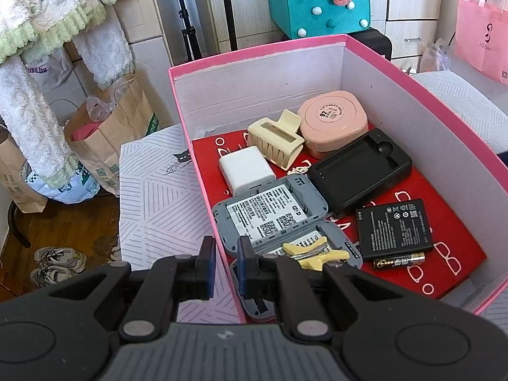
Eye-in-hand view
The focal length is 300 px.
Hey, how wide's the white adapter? The real-world width of the white adapter is close to 1.7 in.
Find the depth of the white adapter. From the lens, the white adapter is about 11.0 in away.
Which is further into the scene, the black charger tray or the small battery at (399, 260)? Between the black charger tray and the small battery at (399, 260), the one lying at greater depth is the black charger tray.
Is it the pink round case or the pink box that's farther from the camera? Out of the pink round case and the pink box, the one further from the camera is the pink round case.
